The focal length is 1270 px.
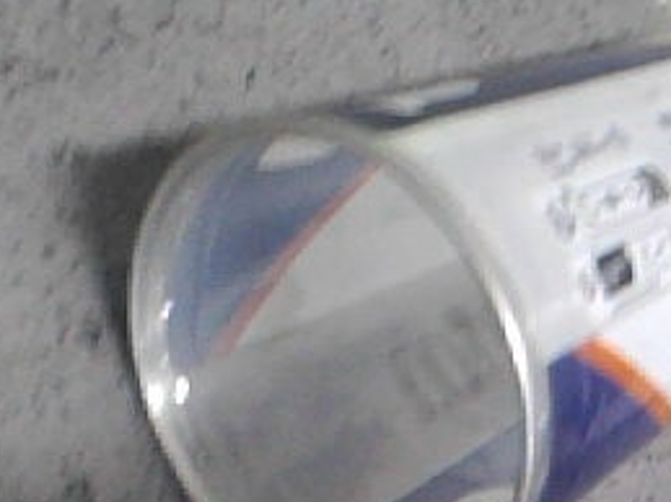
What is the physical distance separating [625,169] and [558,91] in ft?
0.065

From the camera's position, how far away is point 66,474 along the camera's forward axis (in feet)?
0.652

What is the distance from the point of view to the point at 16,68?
0.219m

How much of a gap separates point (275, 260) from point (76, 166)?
0.036 m

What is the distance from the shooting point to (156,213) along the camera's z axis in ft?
0.664

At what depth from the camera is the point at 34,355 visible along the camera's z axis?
203 mm

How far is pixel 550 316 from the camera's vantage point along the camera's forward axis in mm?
168

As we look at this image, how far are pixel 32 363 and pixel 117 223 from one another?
3.1cm

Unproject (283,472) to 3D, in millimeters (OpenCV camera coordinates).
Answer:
(-9, 38, 219)

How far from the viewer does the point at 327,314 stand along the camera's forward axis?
0.788ft

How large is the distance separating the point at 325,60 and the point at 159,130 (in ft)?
0.166

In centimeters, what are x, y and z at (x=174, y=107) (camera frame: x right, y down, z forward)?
(-2.9, -2.6, 23.9)

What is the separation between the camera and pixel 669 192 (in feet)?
0.656

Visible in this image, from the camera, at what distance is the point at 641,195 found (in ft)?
0.638

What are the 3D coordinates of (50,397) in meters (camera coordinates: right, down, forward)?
(-0.043, 0.022, 0.202)

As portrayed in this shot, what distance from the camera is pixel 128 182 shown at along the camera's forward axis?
0.742ft
